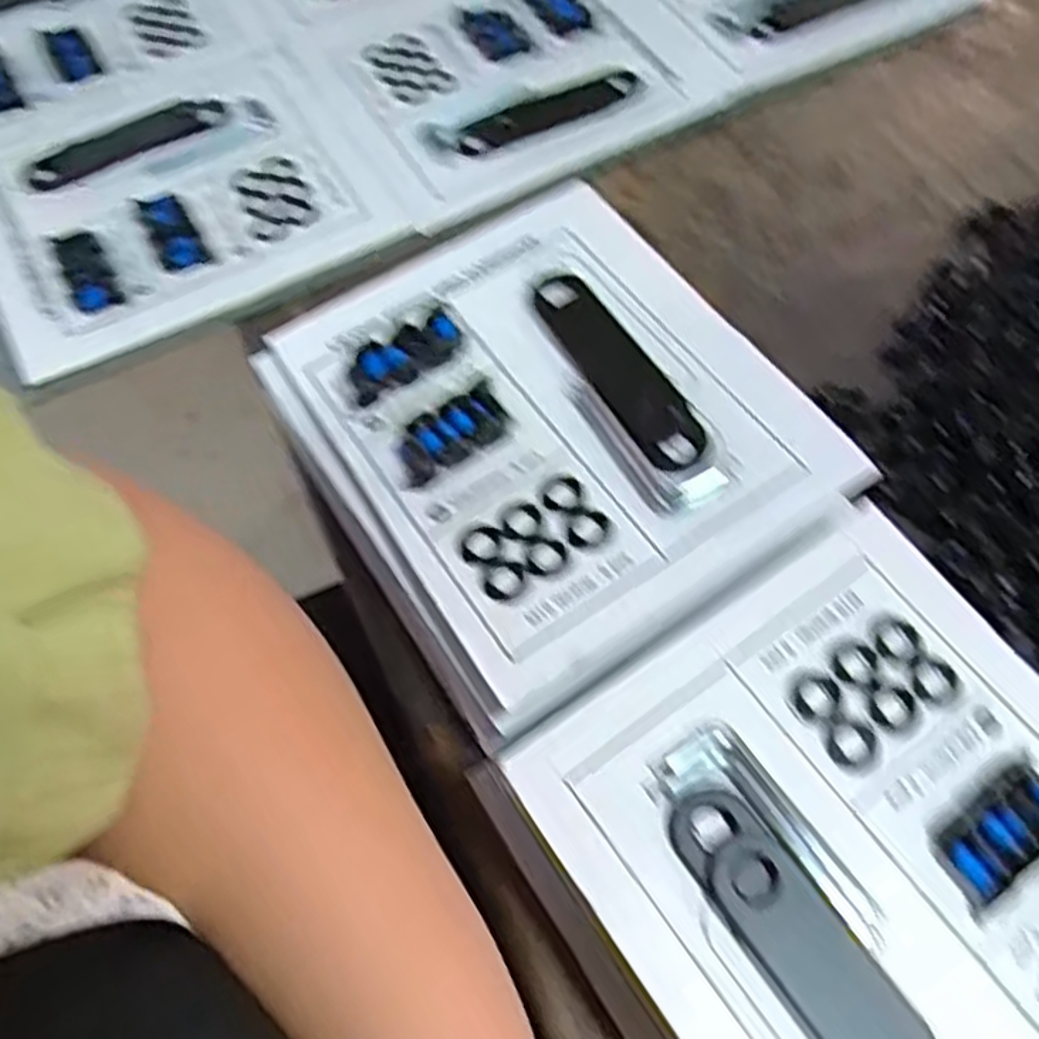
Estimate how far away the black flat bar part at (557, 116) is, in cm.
56.2
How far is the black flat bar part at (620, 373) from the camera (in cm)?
41.7
